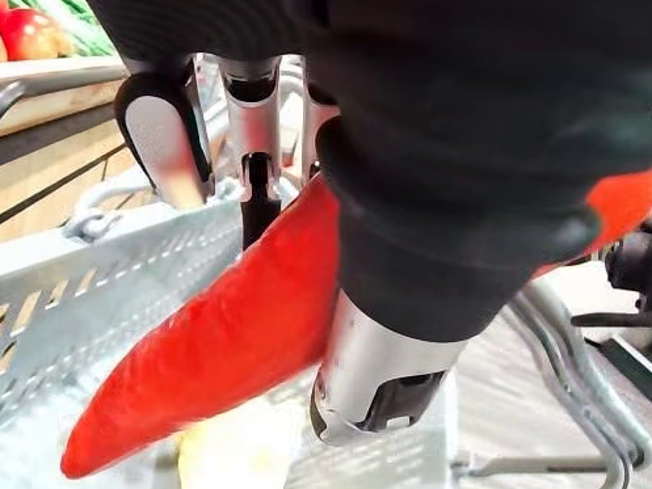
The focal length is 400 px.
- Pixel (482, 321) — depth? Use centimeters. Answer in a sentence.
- From the lens, pixel (482, 321) is about 7.4 centimeters away.
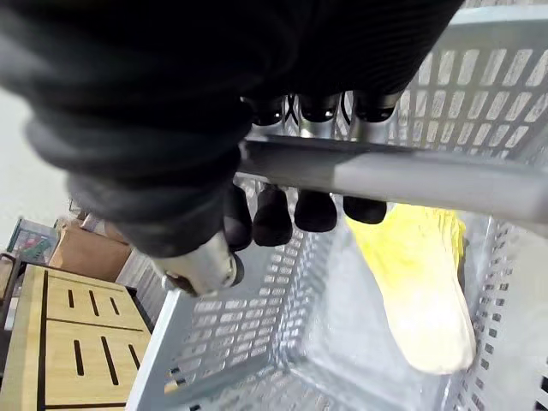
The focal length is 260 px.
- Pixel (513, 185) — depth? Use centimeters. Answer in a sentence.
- From the lens, pixel (513, 185) is about 6.3 centimeters away.
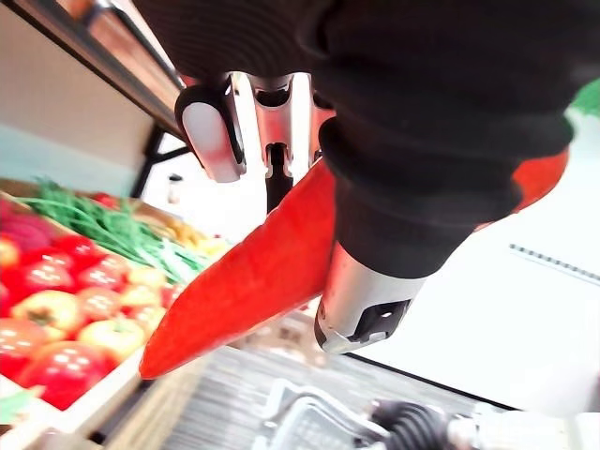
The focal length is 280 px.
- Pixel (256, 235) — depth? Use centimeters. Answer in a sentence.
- From the lens, pixel (256, 235) is about 11.1 centimeters away.
